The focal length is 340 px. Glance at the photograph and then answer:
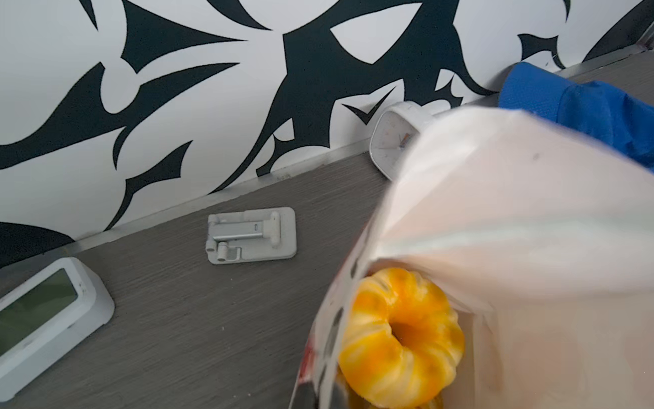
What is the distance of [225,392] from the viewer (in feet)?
1.130

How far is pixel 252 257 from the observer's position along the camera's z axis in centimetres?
40.8

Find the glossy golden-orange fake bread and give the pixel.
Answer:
[401,336]

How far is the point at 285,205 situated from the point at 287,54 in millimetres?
177

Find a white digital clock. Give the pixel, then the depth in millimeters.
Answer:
(30, 326), 327 millimeters

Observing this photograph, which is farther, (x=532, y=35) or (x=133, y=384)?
(x=532, y=35)

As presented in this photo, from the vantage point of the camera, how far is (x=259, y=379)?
35.1 centimetres

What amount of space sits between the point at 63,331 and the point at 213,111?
0.270 meters

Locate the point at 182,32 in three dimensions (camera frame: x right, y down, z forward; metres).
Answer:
(-0.139, -0.154, 0.321)

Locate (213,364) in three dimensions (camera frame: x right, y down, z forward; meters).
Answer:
(-0.124, 0.162, 0.358)

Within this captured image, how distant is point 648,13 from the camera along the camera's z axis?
2.017 ft

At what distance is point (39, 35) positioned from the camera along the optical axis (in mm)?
274

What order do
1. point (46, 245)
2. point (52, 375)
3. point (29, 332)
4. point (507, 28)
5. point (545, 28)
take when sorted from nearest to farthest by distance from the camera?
point (29, 332) → point (52, 375) → point (46, 245) → point (507, 28) → point (545, 28)

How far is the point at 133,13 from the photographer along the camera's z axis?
29.2cm

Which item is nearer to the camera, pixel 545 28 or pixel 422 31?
pixel 422 31

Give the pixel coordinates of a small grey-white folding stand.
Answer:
(252, 234)

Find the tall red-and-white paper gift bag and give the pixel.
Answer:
(604, 341)

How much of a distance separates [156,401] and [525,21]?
2.169 feet

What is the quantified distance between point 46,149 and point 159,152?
11.0cm

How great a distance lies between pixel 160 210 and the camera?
47.7 cm

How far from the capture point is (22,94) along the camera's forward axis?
0.983 ft
